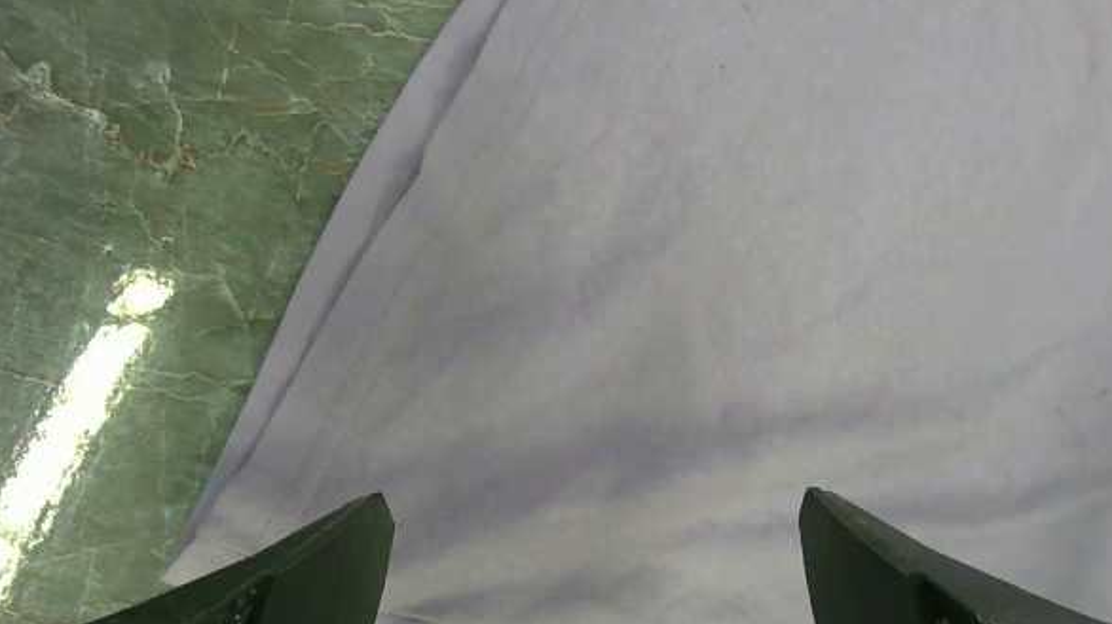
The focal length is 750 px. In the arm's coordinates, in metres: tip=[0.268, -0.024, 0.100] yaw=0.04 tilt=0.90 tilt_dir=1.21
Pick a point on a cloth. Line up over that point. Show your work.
Cloth: at (744, 236)
Going straight down, the gripper lands at: (467, 460)
Error right in the picture ≈ 0.101 m
Error up in the picture ≈ 0.075 m
Picture right, in the arm's axes = (cos(yaw), sin(yaw)) = (cos(0.04), sin(0.04)) = (0.999, 0.040)
Picture up, in the arm's axes = (-sin(yaw), cos(yaw)) = (-0.040, 0.999)
Move = error right × picture right + error up × picture up = 0.101 × (0.999, 0.040) + 0.075 × (-0.040, 0.999) = (0.098, 0.079) m
Target = tip + move = (0.268, -0.024) + (0.098, 0.079) = (0.366, 0.055) m
Distance to move = √(0.098² + 0.079²) = 0.126 m
Lined up to begin with (within 0.02 m)? 0.126 ≥ 0.02, so no
